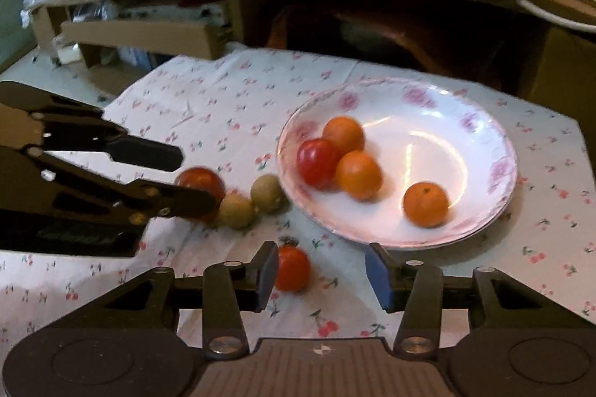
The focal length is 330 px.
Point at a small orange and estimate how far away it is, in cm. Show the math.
Pixel: (359, 175)
Opposite edges: (340, 161), (379, 189)
Span in pixels = √((379 - 340)² + (189 - 161)²) = 48 px
Real span ≈ 3.4 cm
Depth = focal length × real span / span in pixels = 330 × 3.4 / 48 = 23.4 cm
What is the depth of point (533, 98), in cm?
32.1
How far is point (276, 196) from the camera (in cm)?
23.7
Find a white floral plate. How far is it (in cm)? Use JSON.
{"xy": [422, 131], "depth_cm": 28.3}
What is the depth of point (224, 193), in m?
0.239
